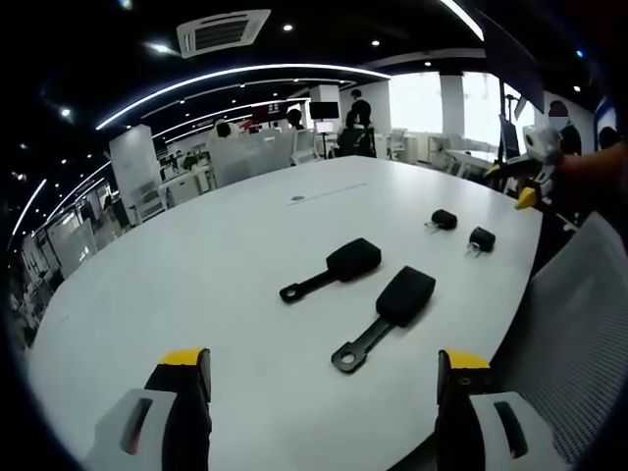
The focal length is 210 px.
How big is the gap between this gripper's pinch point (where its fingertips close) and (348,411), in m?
0.098

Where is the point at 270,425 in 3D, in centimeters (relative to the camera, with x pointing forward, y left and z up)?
(13.9, 5.0, -16.4)

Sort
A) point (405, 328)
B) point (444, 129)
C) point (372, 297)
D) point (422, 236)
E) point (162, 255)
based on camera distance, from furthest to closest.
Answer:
point (444, 129) → point (162, 255) → point (422, 236) → point (372, 297) → point (405, 328)

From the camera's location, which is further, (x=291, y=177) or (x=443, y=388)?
(x=291, y=177)

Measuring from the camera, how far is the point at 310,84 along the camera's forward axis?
14.681 feet

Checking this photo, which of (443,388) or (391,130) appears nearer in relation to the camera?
(443,388)

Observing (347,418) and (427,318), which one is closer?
(347,418)

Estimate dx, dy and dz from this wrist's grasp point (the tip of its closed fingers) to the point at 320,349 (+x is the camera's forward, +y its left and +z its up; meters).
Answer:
(0.094, 0.007, -0.050)

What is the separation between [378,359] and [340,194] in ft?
1.602

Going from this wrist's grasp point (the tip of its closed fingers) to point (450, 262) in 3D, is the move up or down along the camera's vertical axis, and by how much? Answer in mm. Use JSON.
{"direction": "up", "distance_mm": 38}

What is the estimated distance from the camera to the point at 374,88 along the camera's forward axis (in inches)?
166.36

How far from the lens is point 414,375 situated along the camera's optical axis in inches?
6.61

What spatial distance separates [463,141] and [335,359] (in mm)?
4234

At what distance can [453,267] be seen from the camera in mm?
288

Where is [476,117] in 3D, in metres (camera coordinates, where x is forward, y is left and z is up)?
(2.660, -3.064, 2.665)

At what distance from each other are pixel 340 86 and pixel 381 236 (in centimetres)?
645.0

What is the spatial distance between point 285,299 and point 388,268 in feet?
0.524

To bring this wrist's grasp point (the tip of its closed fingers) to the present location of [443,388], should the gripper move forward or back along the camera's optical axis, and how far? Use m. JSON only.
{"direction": "back", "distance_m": 0.048}

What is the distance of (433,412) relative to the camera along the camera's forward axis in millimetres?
129

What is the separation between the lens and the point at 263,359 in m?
0.202

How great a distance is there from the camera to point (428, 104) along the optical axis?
3.396 metres

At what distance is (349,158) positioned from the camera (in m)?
1.095

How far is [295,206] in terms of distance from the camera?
1.809 ft

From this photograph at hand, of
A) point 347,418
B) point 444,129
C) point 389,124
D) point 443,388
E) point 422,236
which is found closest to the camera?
point 443,388

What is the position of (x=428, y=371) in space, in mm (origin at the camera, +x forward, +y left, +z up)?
(168, -108, -124)

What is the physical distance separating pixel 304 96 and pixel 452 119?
13.965ft

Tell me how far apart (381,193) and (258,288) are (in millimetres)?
443
